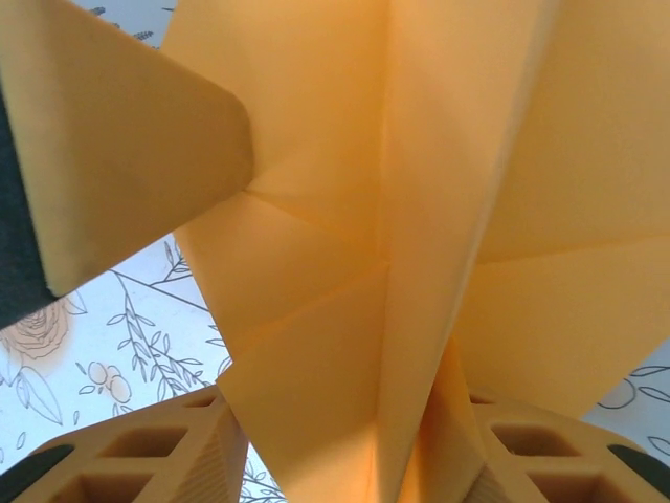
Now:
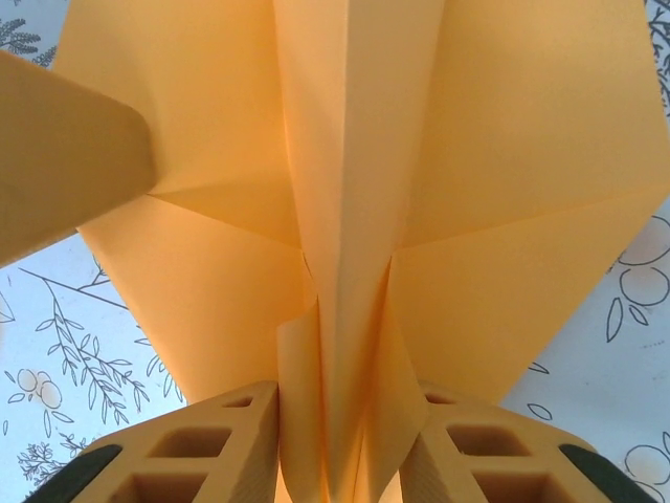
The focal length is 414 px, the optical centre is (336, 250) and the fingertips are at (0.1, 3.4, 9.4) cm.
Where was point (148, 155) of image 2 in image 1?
[249, 150]
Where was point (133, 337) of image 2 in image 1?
[204, 337]
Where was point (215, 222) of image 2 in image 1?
[304, 225]
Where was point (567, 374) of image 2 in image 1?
out of view
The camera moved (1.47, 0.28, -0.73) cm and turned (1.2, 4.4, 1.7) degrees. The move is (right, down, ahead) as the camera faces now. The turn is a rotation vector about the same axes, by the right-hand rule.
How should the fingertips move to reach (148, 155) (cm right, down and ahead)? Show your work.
Same point in image 1: (249, 150)
Lens distortion: small
With the camera's turn undone = (249, 150) rotated by (-1.2, -4.4, -1.7) degrees = (213, 160)
Disparity in x = 213 - 148 = 65 px
Pixels from centre = 213 - 336 = -123 px
Depth = (focal length · move right - pixels from centre · move ahead) / disparity = (414 · 1.47 - (-123) · (-0.73)) / 65 = (608.58 - 89.79) / 65 = 518.79 / 65 = 8.0 cm
Right of the camera = (x - centre x) · depth / focal length = (148 - 336) · 8.0 / 414 = -3.6 cm
Down from the camera = (y - centre y) · depth / focal length = (155 - 250) · 8.0 / 414 = -1.8 cm
Offset = (right, down, depth) - fingertips = (-3.6, -1.8, 8.0) - (0.1, 3.4, 9.4) = (-3.7, -5.2, -1.4) cm
Between the fingers? no
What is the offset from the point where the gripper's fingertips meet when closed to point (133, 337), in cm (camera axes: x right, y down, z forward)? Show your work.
Same point in image 1: (204, 337)
Lens distortion: small
With the camera's turn undone = (204, 337) rotated by (-1.2, -4.4, -1.7) degrees = (170, 353)
Disparity in x = 170 - 133 = 37 px
Pixels from centre = 170 - 336 = -166 px
Depth = (focal length · move right - pixels from centre · move ahead) / disparity = (414 · 1.47 - (-166) · (-0.73)) / 37 = (608.58 - 121.18) / 37 = 487.4 / 37 = 13.2 cm
Right of the camera = (x - centre x) · depth / focal length = (133 - 336) · 13.2 / 414 = -6.5 cm
Down from the camera = (y - centre y) · depth / focal length = (337 - 250) · 13.2 / 414 = 2.8 cm
Offset = (right, down, depth) - fingertips = (-6.5, 2.8, 13.2) - (0.1, 3.4, 9.4) = (-6.6, -0.6, 3.8) cm
Between the fingers? no
